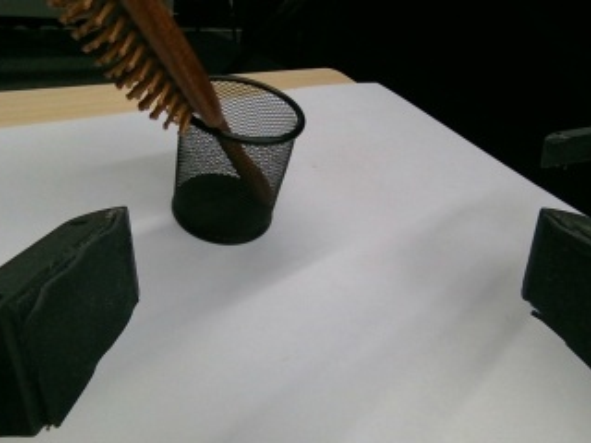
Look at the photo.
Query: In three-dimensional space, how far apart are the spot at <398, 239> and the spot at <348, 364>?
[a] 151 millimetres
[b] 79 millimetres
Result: [a]
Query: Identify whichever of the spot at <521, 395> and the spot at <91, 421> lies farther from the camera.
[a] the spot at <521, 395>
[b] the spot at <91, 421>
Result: [a]
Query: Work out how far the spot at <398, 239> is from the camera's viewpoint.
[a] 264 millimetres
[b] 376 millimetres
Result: [b]
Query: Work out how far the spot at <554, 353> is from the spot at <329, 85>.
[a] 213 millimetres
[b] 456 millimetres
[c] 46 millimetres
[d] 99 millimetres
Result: [b]
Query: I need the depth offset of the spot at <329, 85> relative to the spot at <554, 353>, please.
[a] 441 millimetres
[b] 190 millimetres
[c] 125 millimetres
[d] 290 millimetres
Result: [d]
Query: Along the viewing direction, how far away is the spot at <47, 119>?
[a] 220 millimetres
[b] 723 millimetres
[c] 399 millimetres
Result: [c]
